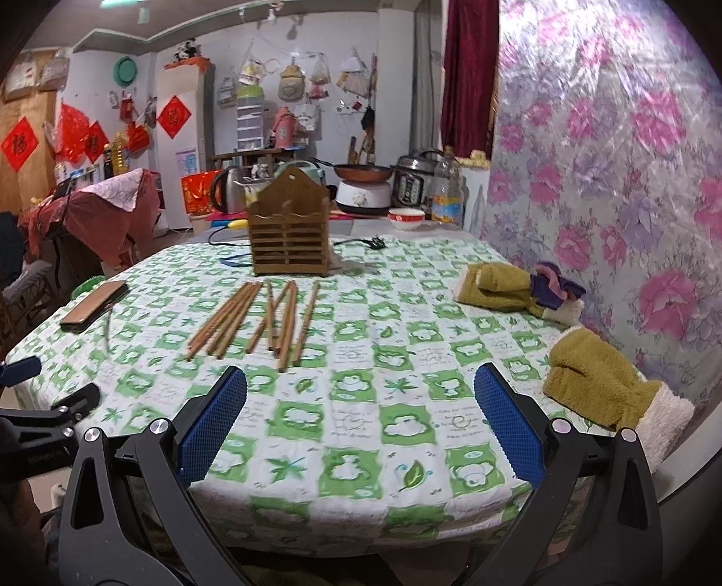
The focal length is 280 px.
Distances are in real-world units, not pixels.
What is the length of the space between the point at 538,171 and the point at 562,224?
163 mm

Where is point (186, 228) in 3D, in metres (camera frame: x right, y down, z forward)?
(-1.809, -0.618, 2.415)

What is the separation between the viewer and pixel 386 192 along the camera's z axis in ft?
3.508

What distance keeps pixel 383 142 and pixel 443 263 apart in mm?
2062

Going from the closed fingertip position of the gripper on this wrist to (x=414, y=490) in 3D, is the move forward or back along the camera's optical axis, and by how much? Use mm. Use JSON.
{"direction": "forward", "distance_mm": 24}

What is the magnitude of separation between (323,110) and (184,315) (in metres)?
2.514

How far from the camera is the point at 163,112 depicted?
5.719 feet

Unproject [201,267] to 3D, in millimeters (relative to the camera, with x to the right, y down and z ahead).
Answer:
(-356, -48, 541)

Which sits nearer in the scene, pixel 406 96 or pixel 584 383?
pixel 584 383

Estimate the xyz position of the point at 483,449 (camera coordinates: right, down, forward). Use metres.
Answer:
(0.098, 0.129, 0.181)

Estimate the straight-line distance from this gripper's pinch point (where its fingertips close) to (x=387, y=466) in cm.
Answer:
10.5

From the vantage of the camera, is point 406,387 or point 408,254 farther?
point 408,254

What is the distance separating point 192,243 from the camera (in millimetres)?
785

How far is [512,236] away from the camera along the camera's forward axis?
71.0 centimetres

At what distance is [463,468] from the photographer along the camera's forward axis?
16.7 centimetres

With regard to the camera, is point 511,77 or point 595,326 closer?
point 595,326

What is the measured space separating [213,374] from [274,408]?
8.6cm

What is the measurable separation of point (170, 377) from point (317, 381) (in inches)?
6.44

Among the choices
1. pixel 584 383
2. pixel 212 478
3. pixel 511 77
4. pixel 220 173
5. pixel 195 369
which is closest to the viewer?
pixel 212 478

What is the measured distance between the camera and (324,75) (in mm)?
2007

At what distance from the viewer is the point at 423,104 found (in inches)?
81.09

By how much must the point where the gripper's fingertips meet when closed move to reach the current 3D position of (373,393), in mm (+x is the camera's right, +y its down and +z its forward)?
(10, 60, 115)

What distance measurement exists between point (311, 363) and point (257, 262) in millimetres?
291

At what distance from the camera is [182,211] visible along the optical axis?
7.599 ft

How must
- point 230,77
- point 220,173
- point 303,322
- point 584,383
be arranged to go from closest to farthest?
point 584,383, point 303,322, point 220,173, point 230,77

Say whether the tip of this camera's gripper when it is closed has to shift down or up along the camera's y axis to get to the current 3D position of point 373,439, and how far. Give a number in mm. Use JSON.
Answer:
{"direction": "down", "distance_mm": 83}

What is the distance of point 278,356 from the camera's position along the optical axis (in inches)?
11.55
